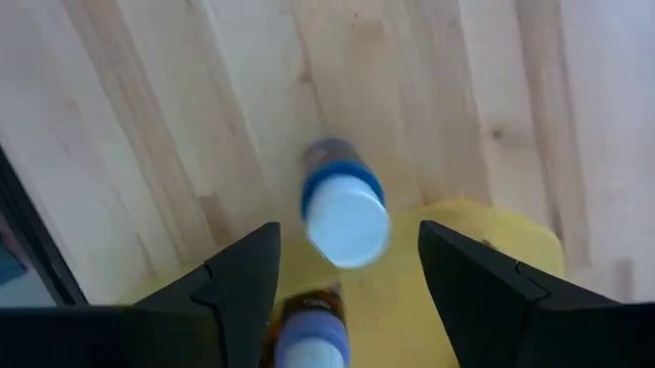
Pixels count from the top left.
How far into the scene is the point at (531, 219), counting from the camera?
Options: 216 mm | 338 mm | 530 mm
216 mm
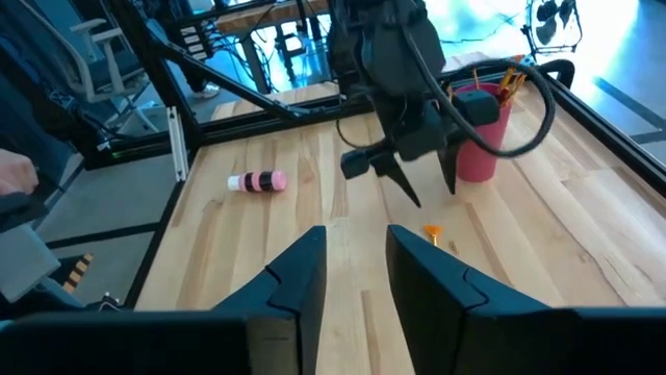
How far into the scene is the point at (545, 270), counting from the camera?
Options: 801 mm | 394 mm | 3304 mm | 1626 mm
394 mm
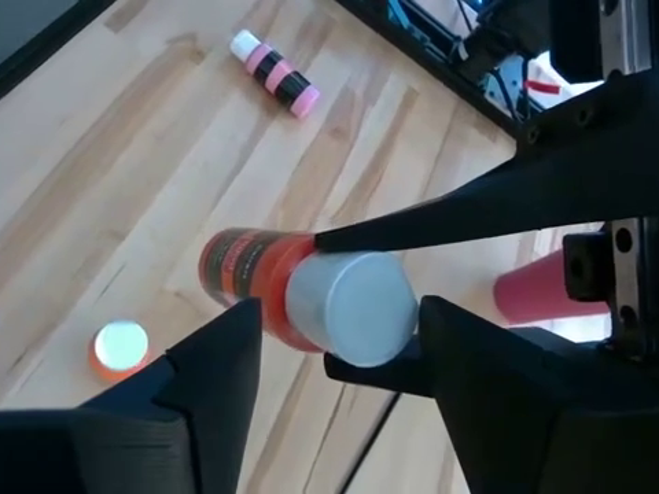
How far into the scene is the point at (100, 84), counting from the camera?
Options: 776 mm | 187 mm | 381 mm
381 mm
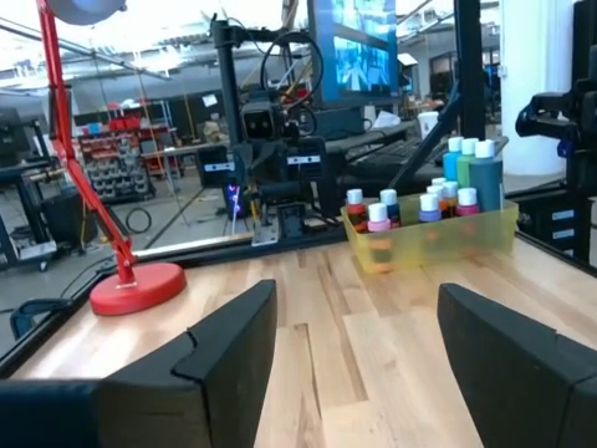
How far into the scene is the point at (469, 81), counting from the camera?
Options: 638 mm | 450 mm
638 mm
